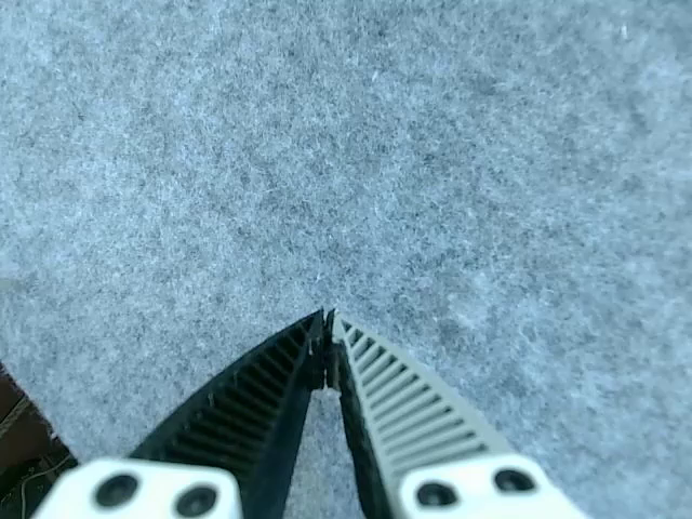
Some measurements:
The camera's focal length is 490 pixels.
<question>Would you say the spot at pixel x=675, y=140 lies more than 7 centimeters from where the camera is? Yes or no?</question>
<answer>yes</answer>
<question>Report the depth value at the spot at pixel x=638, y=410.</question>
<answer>16.5 centimeters</answer>
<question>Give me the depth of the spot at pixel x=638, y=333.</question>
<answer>16.4 centimeters</answer>
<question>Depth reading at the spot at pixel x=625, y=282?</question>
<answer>16.4 centimeters</answer>
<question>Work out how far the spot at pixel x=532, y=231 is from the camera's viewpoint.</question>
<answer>17.1 centimeters</answer>
